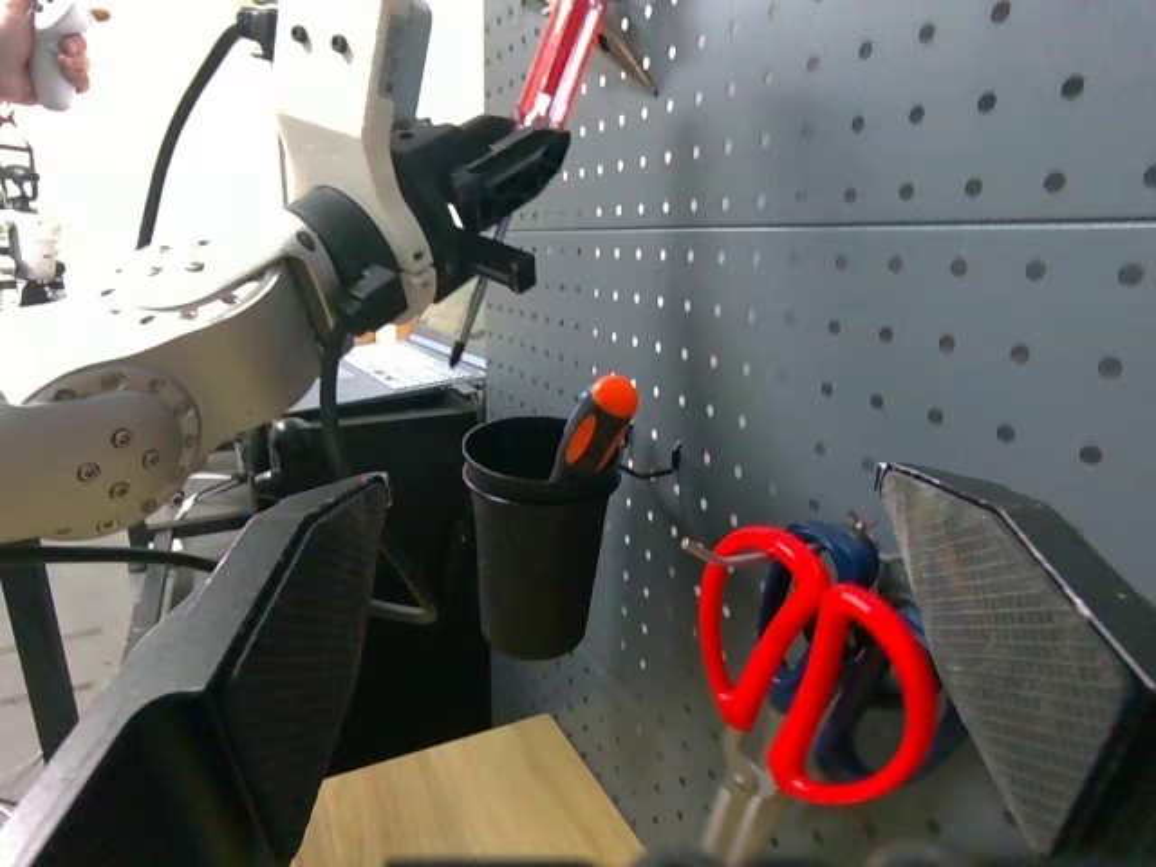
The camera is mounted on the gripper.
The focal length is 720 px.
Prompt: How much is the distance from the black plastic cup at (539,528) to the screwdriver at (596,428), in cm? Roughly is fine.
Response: It's about 6 centimeters.

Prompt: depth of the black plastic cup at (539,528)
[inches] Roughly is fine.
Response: I'd say 13 inches.

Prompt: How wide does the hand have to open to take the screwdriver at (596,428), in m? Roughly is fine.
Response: Around 0.03 meters across.

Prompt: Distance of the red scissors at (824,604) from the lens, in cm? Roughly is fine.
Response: I'd say 22 centimeters.

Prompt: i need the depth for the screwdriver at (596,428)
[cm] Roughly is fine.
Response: Somewhere near 32 centimeters.

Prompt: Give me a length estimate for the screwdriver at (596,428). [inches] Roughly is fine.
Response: Roughly 2 inches at its longest.

